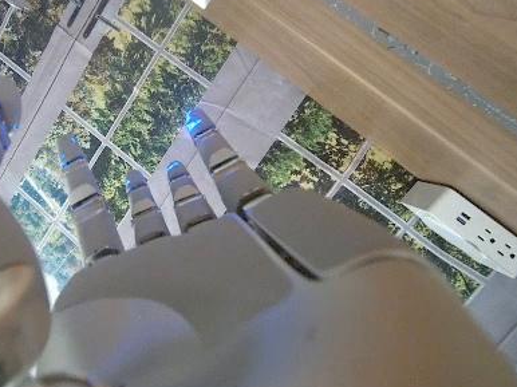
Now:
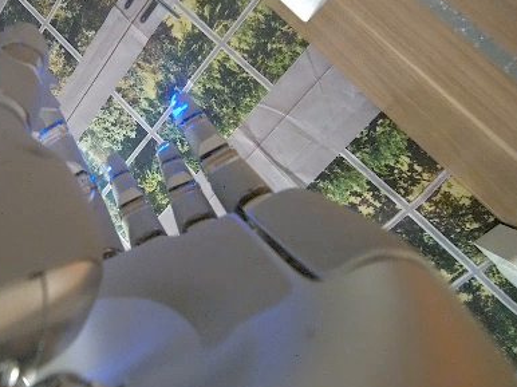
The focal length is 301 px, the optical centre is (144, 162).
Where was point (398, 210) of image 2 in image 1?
[334, 182]
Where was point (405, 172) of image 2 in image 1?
[334, 146]
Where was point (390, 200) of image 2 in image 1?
[325, 173]
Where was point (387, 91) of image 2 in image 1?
[306, 75]
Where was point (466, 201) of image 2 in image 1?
[388, 165]
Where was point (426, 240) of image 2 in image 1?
[361, 205]
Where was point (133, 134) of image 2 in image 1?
[87, 145]
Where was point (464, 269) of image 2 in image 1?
[396, 227]
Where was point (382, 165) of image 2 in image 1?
[314, 143]
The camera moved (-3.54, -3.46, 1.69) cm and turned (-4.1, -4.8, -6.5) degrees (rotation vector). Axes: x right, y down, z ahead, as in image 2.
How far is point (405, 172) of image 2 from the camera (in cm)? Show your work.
Same point in image 1: (334, 146)
Lens distortion: small
With the camera's turn undone = (334, 146) rotated by (4.1, 4.8, 6.5) degrees = (374, 147)
Parallax in x = 374 - 405 = -31 px
Pixels from centre = 374 - 144 = 230 px
Depth = (focal length * move right - pixels from centre * move ahead) / parallax = (301 * (-3.54) - 230 * 1.69) / (-31) = (-1065.54 - 388.7) / (-31) = -1454.24 / (-31) = 46.9 cm
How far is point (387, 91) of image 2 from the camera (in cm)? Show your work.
Same point in image 1: (306, 75)
Lens distortion: small, but non-square pixels can throw off triangulation
Depth: about 40.3 cm
